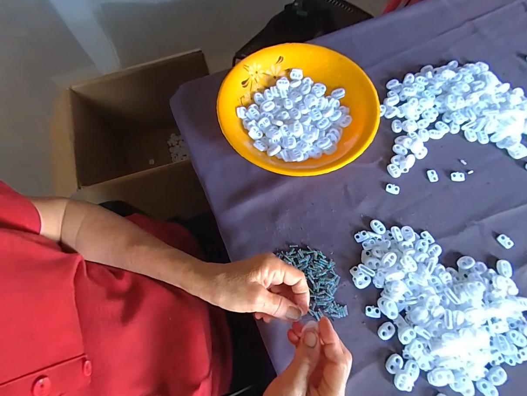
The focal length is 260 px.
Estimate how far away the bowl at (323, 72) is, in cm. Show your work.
Edge pixels: (216, 109), (380, 109)
True span ≈ 25.7 cm
Apparent span = 380 − 216 = 164 px
Depth = focal length × true span / apparent span = 260 × 25.7 / 164 = 40.7 cm
